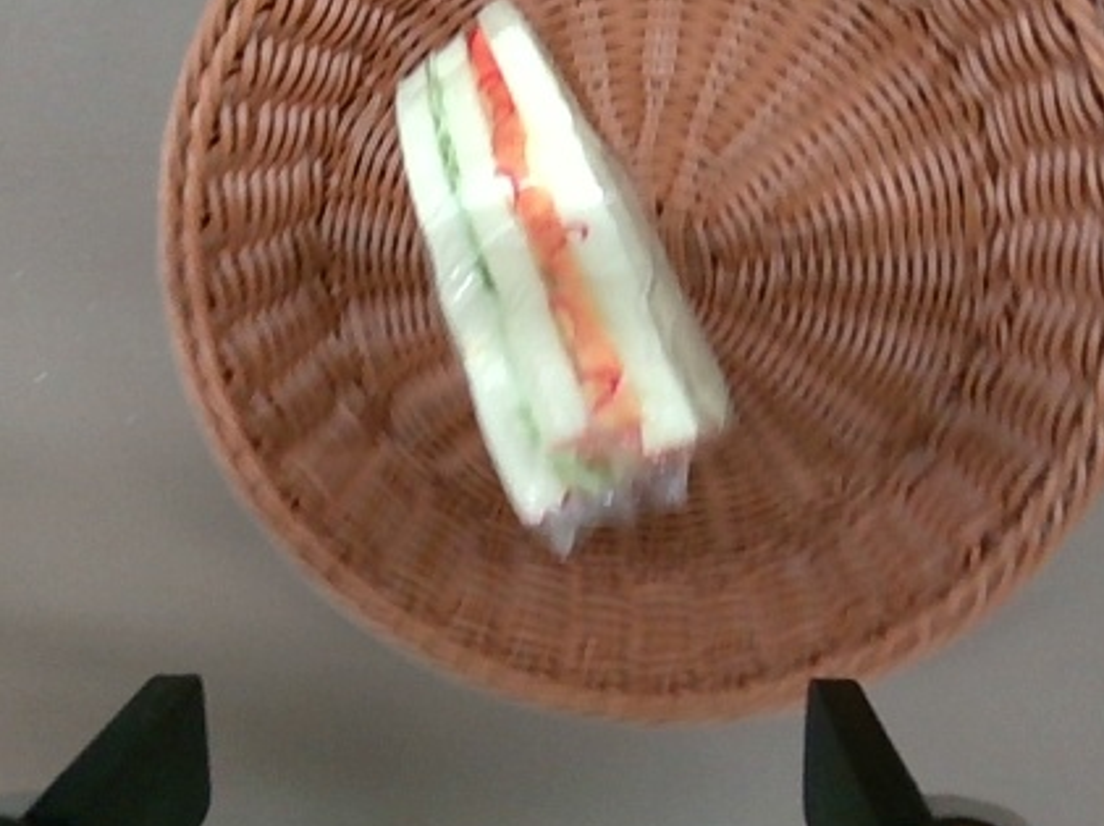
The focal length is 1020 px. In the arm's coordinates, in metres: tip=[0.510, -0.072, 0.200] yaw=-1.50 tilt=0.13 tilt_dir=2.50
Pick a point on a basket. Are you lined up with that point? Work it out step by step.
Basket: at (947, 224)
Spot straight below the gripper: (560, 515)
Offset right in the image ≈ 0.113 m
Offset up in the image ≈ 0.052 m
Image right, in the arm's axes = (cos(yaw), sin(yaw)) = (cos(-1.50), sin(-1.50)) = (0.071, -0.997)
Image up, in the arm's axes = (-sin(yaw), cos(yaw)) = (0.997, 0.071)
Move = offset right × image right + offset up × image up = 0.113 × (0.071, -0.997) + 0.052 × (0.997, 0.071) = (0.060, -0.109) m
Goal = tip + move = (0.510, -0.072) + (0.060, -0.109) = (0.570, -0.181) m
Length of the move = √(0.060² + (-0.109)²) = 0.124 m
Lined up (within 0.02 m)? 0.124 ≥ 0.02, so no
